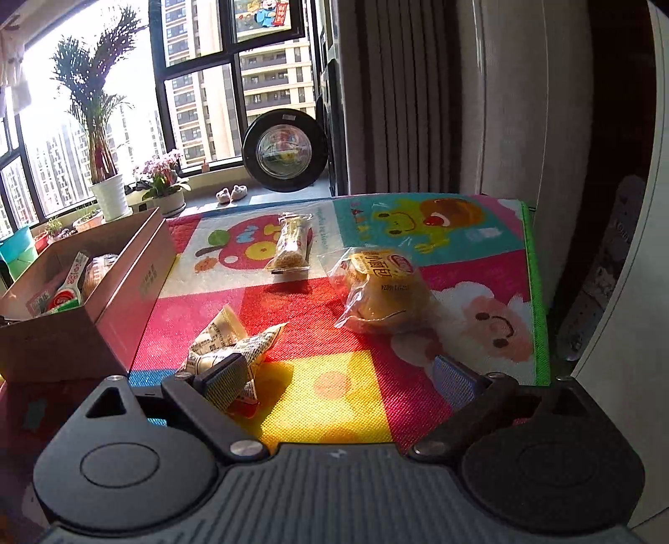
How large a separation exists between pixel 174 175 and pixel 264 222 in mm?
2199

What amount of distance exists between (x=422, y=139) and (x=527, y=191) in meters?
0.310

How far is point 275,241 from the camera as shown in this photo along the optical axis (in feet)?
1.158

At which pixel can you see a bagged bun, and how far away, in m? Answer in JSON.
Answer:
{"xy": [385, 293], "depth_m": 0.198}

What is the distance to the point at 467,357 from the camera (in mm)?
193

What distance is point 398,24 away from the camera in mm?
557

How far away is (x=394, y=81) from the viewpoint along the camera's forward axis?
64.6cm

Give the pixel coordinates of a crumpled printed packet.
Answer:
[234,347]

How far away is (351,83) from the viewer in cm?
65.0

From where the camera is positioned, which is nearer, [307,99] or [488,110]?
[488,110]

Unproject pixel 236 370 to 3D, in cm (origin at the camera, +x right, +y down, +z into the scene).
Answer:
(-4.0, 3.4, 11.3)

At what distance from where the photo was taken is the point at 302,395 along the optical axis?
0.182 metres

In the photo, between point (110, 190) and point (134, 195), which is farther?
point (134, 195)

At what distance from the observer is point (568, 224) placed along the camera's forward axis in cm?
58.7

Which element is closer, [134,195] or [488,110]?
[488,110]

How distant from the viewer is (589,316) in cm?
67.1

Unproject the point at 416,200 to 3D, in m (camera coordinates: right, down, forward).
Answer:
(0.105, -0.113, 0.410)

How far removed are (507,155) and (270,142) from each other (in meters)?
1.422

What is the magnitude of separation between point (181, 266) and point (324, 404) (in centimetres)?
24.5
